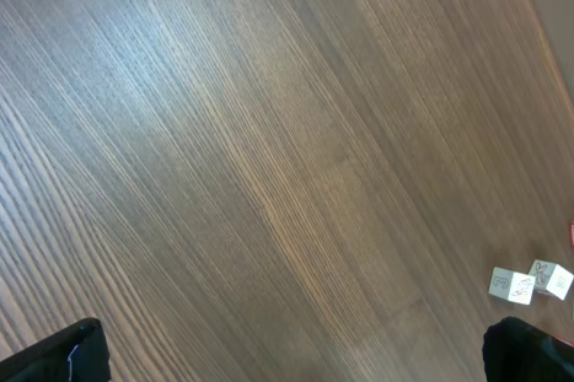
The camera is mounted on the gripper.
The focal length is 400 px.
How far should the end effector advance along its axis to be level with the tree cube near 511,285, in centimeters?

About 26 centimeters, forward only.

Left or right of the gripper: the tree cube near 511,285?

Hmm, right.

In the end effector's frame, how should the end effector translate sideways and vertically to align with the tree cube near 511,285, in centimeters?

The gripper should go 21 centimeters to the right and 19 centimeters down.

